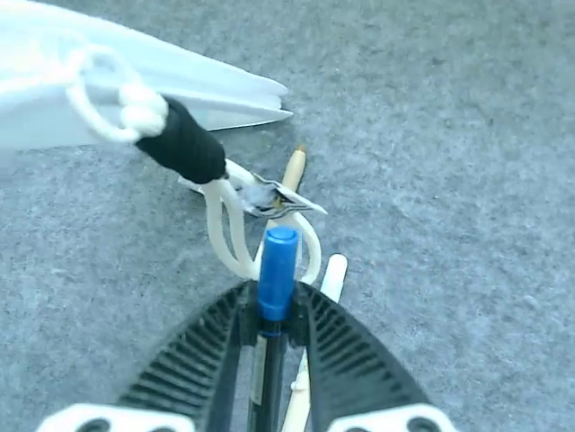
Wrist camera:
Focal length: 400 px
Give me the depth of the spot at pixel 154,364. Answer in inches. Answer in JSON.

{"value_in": 3.5}

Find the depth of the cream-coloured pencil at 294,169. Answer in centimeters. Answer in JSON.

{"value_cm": 25.7}

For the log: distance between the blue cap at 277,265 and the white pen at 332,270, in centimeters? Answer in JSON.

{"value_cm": 12.5}

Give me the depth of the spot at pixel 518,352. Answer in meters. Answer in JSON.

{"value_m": 0.211}

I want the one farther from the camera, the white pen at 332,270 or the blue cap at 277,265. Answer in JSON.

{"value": "white pen"}

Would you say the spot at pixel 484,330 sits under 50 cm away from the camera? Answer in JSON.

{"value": true}

